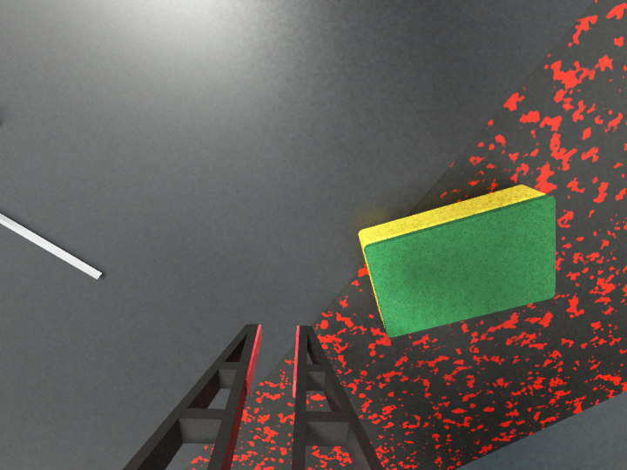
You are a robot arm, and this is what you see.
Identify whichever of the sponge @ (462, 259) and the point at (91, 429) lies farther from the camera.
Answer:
the point at (91, 429)
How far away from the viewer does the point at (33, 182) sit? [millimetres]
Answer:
approximately 196 mm
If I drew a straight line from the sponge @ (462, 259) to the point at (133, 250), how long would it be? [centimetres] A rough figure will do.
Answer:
approximately 21 cm
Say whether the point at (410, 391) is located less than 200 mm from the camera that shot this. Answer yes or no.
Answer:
no
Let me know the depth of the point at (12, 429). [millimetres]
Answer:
approximately 285 mm
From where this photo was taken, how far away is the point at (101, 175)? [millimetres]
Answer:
approximately 195 mm
